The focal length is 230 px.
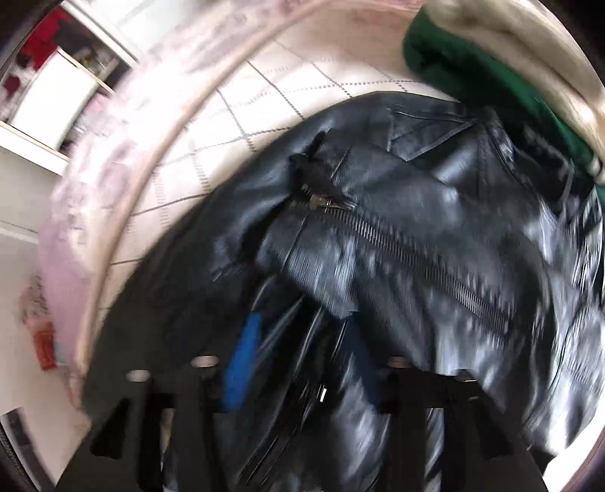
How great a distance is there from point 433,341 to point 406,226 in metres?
0.062

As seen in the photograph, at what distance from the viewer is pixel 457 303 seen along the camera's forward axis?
103 millimetres

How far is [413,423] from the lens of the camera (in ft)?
0.143

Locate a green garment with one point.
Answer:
(492,95)

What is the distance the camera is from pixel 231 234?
0.139 m

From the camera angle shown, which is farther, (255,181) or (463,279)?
(255,181)

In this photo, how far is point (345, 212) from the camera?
0.391 feet

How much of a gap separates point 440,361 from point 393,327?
0.035 m

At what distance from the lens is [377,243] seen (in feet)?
0.376

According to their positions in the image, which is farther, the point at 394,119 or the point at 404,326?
the point at 394,119

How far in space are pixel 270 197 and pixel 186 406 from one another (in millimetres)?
120

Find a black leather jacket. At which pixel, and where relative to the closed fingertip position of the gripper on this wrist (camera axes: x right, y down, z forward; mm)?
(416, 242), offset (62, -46, -17)

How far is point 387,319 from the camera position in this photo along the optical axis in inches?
4.23

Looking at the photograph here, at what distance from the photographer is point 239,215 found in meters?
0.139

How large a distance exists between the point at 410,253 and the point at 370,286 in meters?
0.028

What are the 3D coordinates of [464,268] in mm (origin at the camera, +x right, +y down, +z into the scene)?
(93, 4, 107)

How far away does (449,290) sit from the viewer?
10.4 centimetres

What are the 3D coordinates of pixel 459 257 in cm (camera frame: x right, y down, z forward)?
(9.2, -0.1, 10.9)
